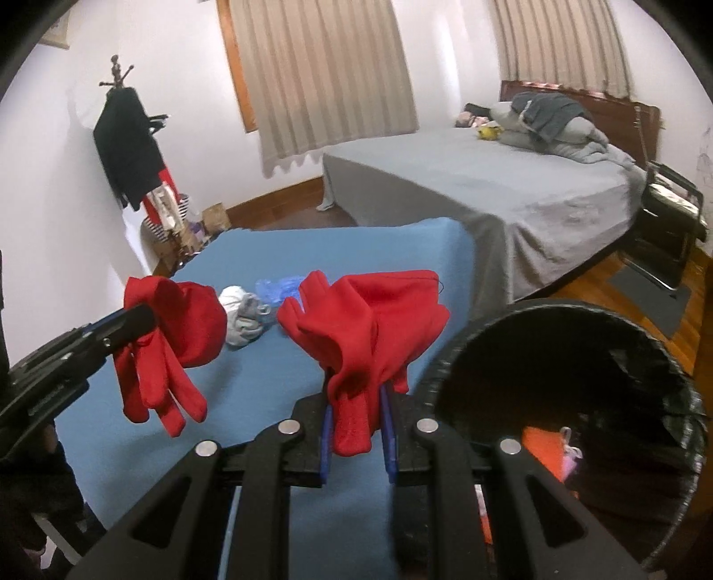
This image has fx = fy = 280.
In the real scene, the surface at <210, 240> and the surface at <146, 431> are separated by 7 ft, point to point.
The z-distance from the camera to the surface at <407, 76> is 7 ft.
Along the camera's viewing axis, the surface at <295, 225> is 7 ft out.
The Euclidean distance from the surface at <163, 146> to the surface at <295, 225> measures 5 ft.
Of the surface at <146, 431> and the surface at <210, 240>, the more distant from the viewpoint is the surface at <210, 240>.
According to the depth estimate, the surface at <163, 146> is 5 ft from the camera.
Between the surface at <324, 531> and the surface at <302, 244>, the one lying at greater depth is the surface at <302, 244>.
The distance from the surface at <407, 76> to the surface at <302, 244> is 9 ft.
